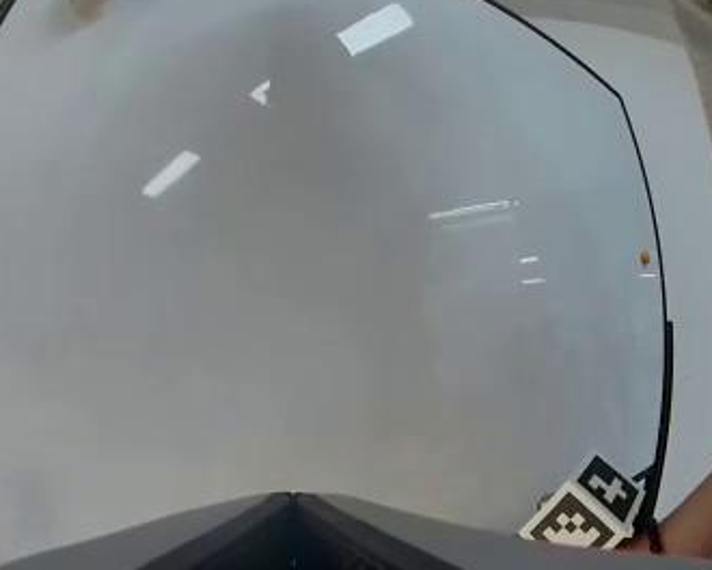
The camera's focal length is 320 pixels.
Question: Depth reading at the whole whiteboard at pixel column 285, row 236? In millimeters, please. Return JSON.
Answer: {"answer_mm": 281}

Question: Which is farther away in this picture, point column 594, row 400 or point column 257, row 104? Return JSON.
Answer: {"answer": "point column 594, row 400"}

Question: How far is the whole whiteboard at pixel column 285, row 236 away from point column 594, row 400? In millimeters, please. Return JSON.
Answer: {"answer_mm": 512}

